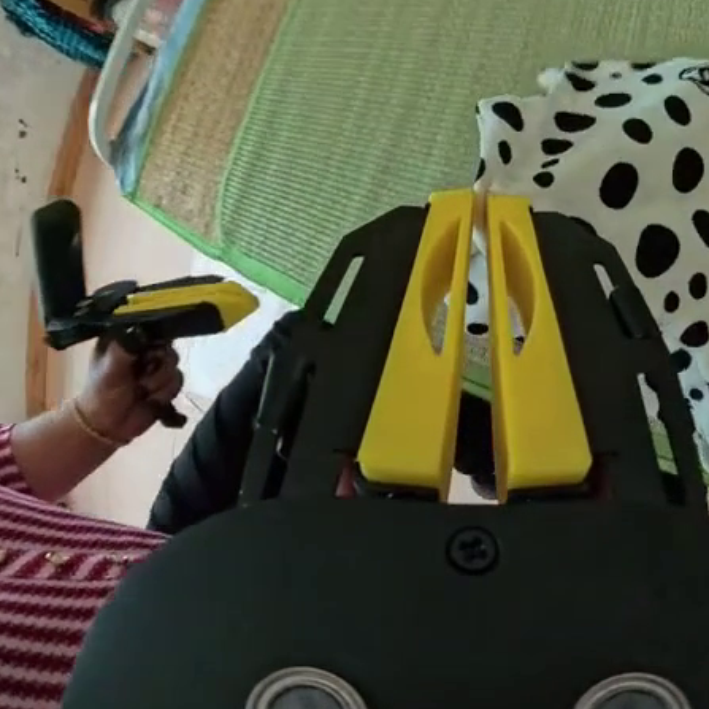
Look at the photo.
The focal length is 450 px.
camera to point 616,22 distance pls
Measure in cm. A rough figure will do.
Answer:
27 cm.
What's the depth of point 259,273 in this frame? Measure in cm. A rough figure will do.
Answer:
55 cm.
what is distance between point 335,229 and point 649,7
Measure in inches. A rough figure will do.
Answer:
15 in.
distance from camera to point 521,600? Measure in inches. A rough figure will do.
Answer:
2 in.
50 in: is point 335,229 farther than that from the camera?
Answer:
No.
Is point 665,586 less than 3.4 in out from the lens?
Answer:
Yes.
